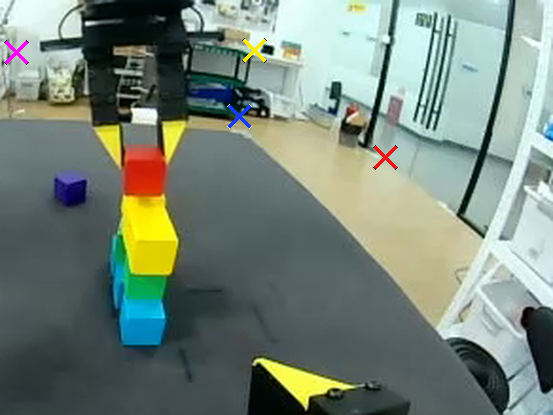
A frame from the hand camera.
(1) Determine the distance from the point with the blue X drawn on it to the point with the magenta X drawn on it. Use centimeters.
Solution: 247
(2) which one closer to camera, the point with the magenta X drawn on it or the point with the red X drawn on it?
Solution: point with the magenta X drawn on it
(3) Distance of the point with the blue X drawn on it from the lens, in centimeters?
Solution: 427
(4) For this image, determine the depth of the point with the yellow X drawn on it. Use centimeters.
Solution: 450
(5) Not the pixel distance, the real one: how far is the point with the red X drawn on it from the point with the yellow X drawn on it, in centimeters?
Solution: 192
